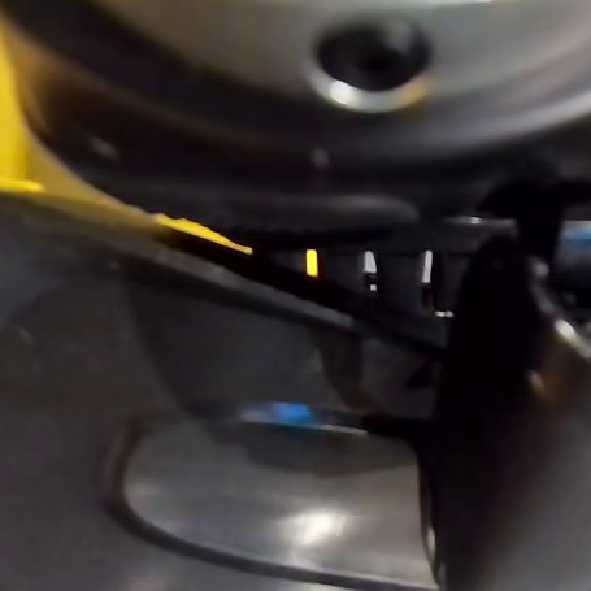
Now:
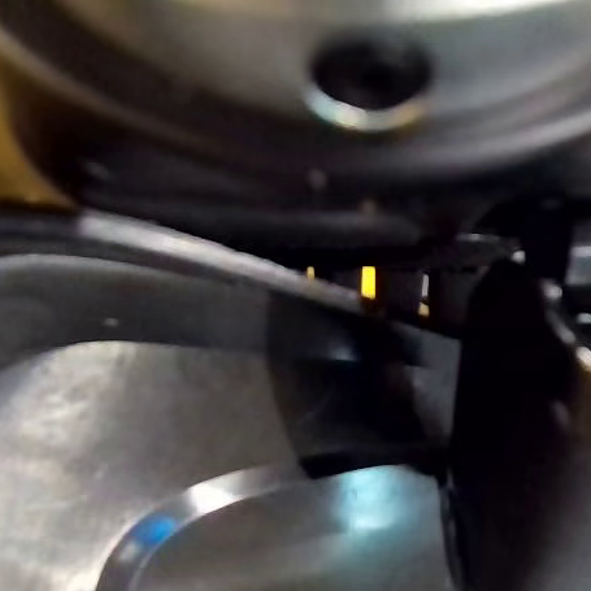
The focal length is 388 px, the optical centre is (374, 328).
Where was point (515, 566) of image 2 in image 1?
on the gripper
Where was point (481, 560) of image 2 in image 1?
on the gripper
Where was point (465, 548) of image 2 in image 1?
on the gripper
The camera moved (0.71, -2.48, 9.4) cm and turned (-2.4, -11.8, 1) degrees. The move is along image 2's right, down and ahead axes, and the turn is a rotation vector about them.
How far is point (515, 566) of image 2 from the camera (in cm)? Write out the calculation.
Same point in image 1: it moves with the camera, so can't triangulate
Depth ≈ 6.1 cm
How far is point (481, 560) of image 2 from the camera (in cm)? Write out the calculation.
Same point in image 1: it moves with the camera, so can't triangulate
Depth ≈ 6.8 cm
